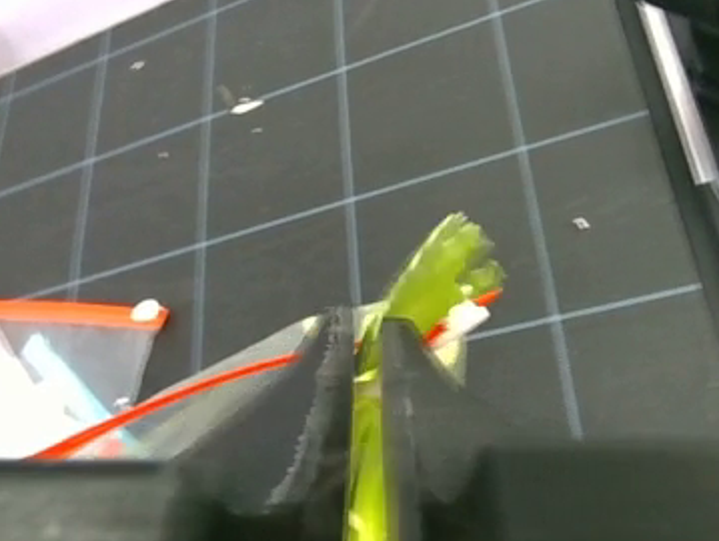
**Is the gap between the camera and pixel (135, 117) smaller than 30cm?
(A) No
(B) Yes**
(A) No

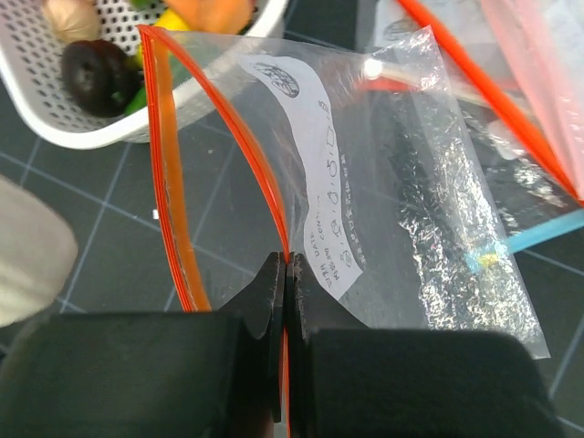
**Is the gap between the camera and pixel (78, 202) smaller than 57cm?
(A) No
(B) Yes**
(B) Yes

